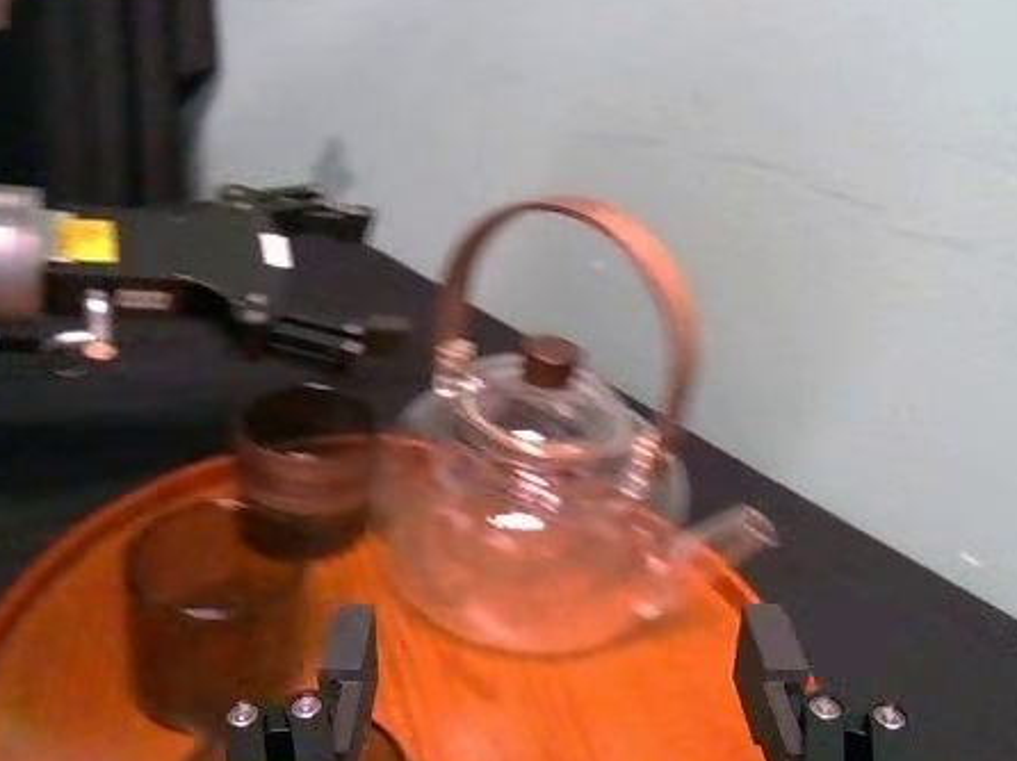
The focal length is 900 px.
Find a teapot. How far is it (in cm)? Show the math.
Position in the image: (534, 541)
Endpoints: (470, 233), (612, 640)
Size in pixels = sqrt((612 - 470)**2 + (640 - 233)**2) = 431 px
Real size ~ 18.9 cm
Distance from the camera = focal length * real size / size in pixels = 900 * 18.9 / 431 = 39.5 cm
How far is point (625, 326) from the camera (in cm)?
65.0
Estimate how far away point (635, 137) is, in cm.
60.9
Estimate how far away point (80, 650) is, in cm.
35.6
